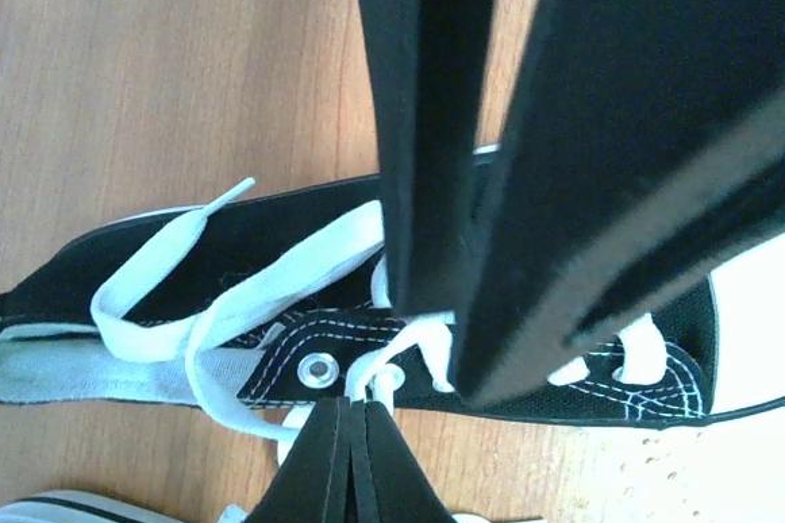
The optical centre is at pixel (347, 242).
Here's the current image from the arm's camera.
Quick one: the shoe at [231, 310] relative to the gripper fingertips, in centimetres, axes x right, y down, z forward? (-2.9, -1.8, 3.4)
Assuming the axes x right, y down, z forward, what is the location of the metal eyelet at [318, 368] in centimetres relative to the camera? (-0.7, 3.0, 12.8)
